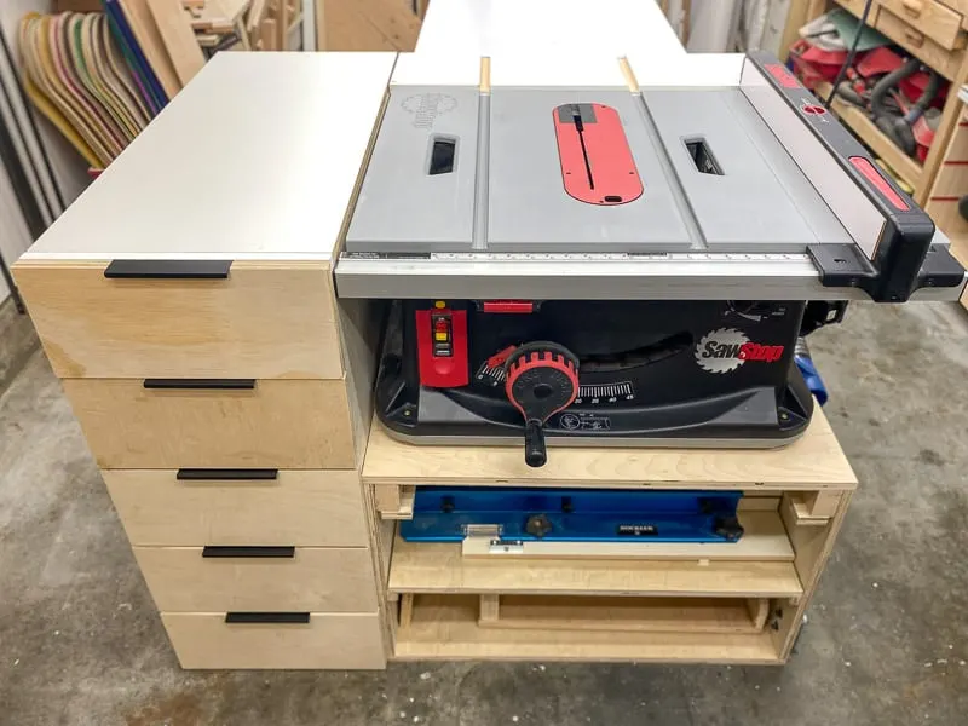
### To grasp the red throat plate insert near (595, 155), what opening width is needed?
0.09 metres

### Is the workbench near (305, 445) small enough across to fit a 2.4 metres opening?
yep

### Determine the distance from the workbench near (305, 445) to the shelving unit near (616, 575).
0.53 metres

